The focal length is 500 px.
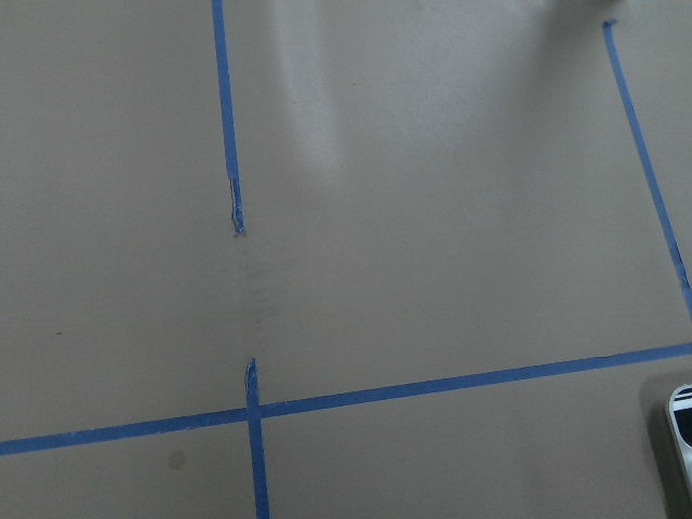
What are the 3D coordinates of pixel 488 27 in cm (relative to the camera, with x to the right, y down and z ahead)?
(14.5, -24.1, 51.5)

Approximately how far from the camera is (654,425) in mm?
427

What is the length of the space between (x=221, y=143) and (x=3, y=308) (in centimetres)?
22.0

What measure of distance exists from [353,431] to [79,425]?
20.8 cm

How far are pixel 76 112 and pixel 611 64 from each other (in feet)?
1.718

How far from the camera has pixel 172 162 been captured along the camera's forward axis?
1.446 ft

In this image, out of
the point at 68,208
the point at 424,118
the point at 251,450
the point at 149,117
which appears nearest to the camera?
the point at 251,450

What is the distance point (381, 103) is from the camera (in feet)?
1.571

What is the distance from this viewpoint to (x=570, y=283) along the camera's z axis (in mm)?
452

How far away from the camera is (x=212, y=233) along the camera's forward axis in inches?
16.87

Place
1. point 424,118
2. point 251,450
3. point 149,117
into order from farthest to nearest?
1. point 424,118
2. point 149,117
3. point 251,450

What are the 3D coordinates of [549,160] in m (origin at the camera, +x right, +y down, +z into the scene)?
(0.195, -0.098, 0.483)

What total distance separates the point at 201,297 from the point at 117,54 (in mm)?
244

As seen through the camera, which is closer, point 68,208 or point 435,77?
point 68,208

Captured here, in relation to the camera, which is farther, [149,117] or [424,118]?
[424,118]

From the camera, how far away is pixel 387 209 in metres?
0.452

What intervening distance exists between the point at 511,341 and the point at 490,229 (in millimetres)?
101

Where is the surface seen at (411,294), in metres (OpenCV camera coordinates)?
(0.056, 0.028, 0.434)

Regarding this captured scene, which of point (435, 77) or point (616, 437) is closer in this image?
point (616, 437)

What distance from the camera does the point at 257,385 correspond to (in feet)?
1.314

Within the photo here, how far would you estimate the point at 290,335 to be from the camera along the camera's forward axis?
41.4cm

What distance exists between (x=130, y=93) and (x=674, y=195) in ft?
1.713

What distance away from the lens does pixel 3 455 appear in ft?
1.207
